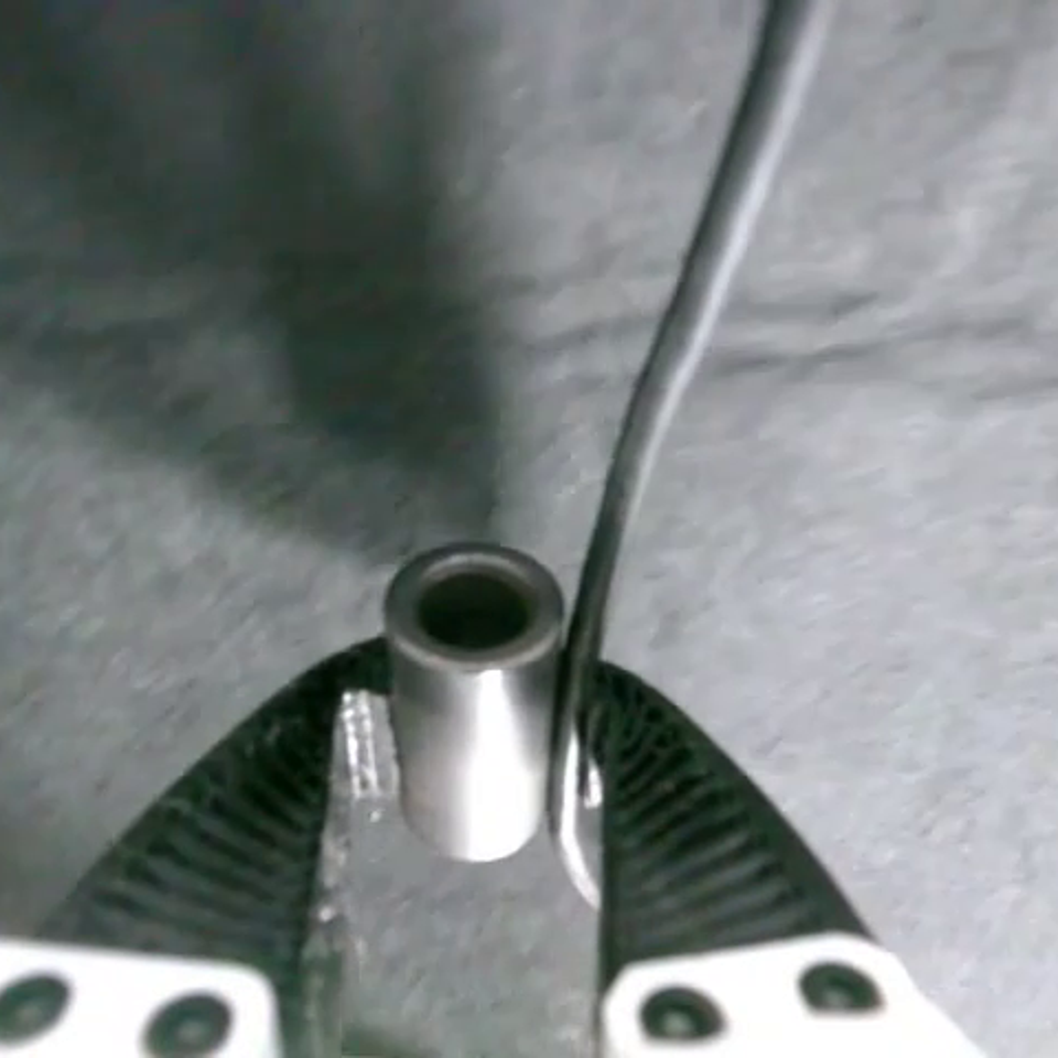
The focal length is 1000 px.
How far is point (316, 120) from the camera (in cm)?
11.3
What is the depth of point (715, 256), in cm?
12.0
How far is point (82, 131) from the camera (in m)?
0.115
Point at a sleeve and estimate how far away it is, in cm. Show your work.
Pixel: (470, 761)
Edge pixels: (389, 702), (554, 702)
Apparent span = 554 − 389 = 165 px
Physical span ≈ 1.9 cm
Distance from the camera = focal length × physical span ÷ apparent span = 1000 × 1.9 ÷ 165 = 11.5 cm
